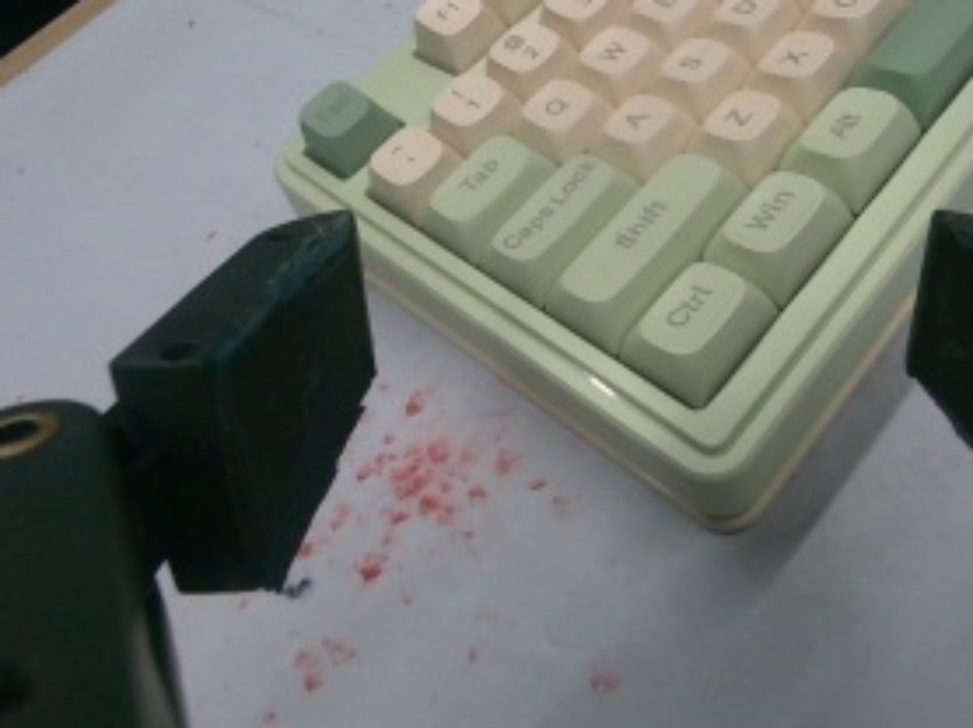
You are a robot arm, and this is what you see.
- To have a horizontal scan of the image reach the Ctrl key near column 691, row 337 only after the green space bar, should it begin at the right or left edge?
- Right
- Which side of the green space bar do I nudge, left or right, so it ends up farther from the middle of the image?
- Left
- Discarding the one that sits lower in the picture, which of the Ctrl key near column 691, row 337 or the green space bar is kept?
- The green space bar
